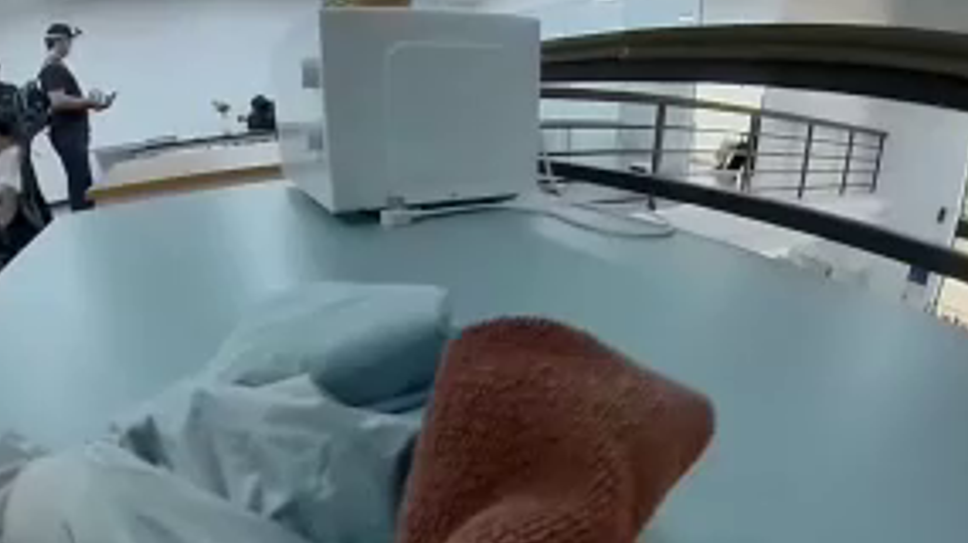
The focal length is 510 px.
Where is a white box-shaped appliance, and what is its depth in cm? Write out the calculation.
Pixel: (402, 110)
Endpoints: (409, 11), (409, 205)
Apparent size = 205 - 11 = 194 px
Physical size ≈ 23.1 cm
Depth = focal length · physical size / apparent size = 510 · 23.1 / 194 = 60.7 cm
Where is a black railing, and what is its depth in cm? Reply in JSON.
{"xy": [731, 147], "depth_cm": 414.9}
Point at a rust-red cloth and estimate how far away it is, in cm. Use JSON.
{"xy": [551, 442], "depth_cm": 9.6}
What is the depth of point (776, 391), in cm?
26.6
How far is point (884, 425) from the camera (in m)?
0.23
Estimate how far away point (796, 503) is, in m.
0.19
